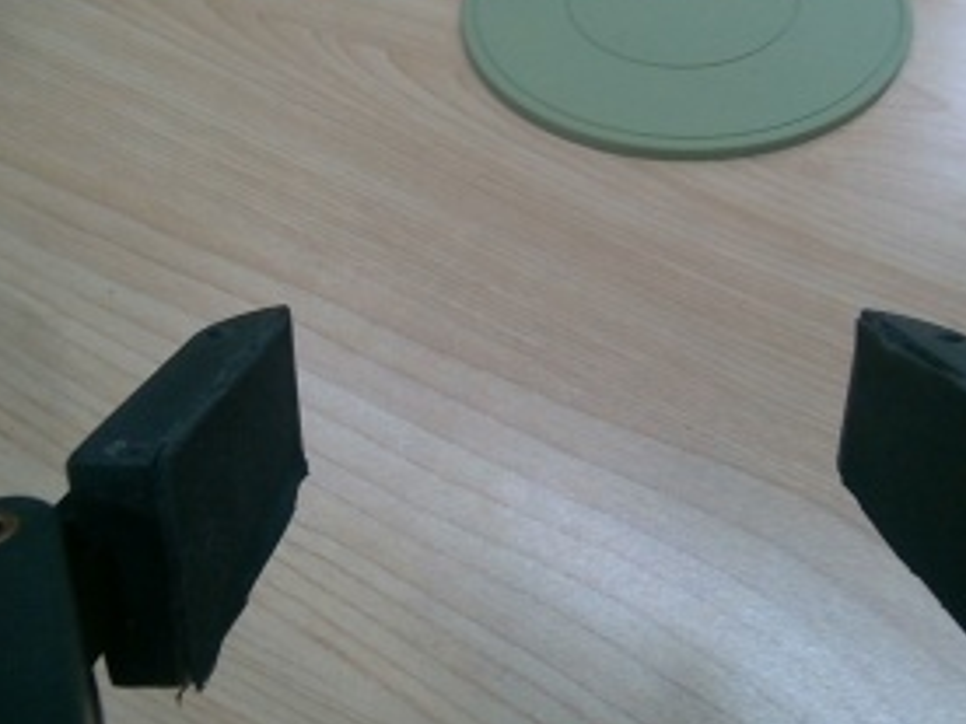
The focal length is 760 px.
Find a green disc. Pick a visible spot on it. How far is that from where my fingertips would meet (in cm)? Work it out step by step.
Where the fingertips would meet: pixel (562, 355), depth ≈ 11.2 cm
Green disc: pixel (687, 22), depth ≈ 27.2 cm
Forward = object depth − fingertip depth = 27.2 − 11.2 = 16.0 cm
Right of the fingertips ≈ 5.7 cm
Down from the fingertips ≈ -11.0 cm
Distance = √(forward² + right² + down²) = √(16.0² + 5.7² + (-11.0)²) = 20.2 cm
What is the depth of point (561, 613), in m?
0.165
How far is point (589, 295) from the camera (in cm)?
21.2
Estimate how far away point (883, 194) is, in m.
0.224
